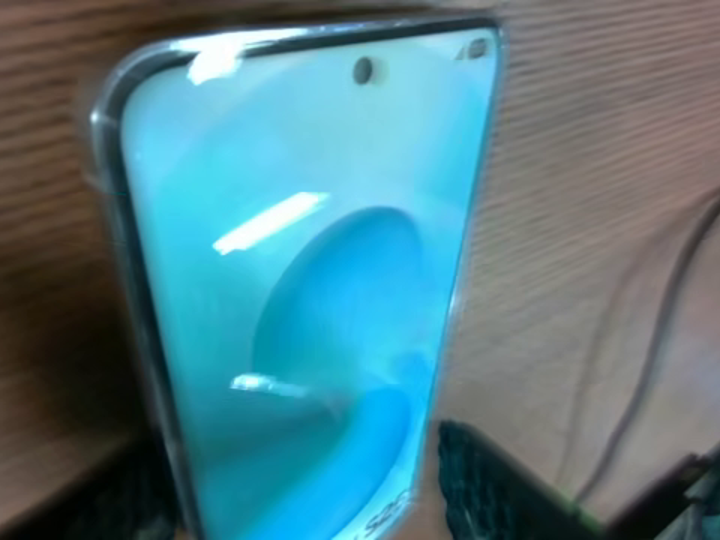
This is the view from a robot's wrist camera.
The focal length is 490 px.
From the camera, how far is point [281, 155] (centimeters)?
Maybe 6.8 cm.
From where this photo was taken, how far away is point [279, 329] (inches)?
It's roughly 3.2 in from the lens.
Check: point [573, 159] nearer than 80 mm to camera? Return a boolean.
False
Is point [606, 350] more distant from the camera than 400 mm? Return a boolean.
False
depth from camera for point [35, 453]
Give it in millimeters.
About 79 mm from the camera.
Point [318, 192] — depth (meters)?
Its depth is about 0.074 m.
